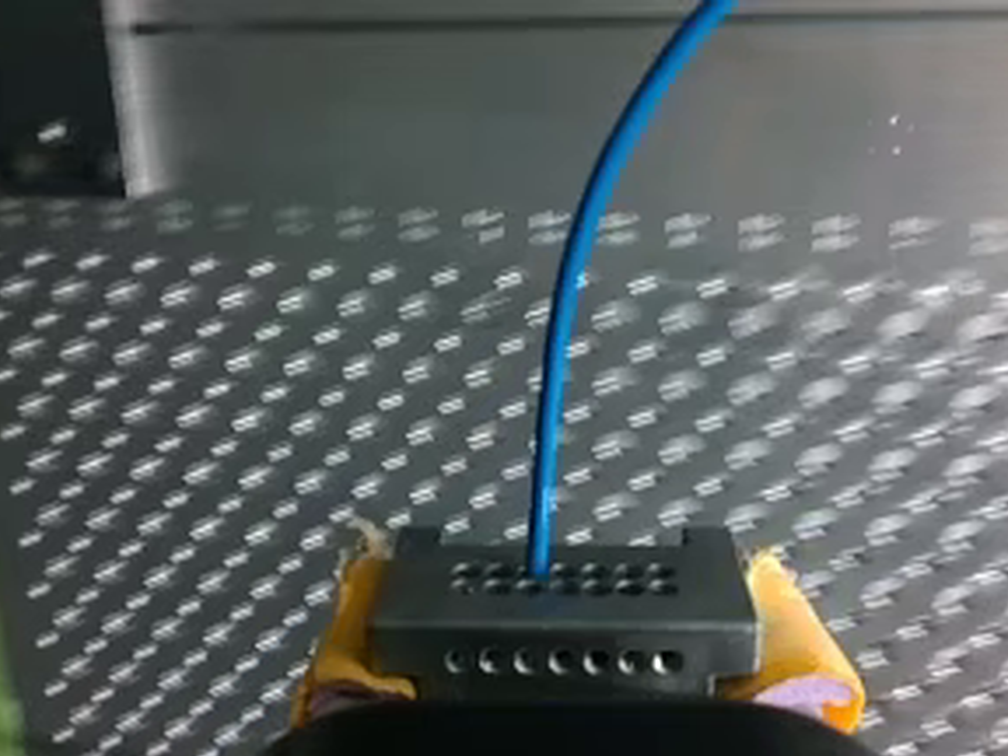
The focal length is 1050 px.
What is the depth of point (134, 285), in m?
0.34
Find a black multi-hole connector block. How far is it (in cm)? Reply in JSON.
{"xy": [638, 621], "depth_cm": 11.2}
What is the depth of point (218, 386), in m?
0.34
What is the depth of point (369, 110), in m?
0.31
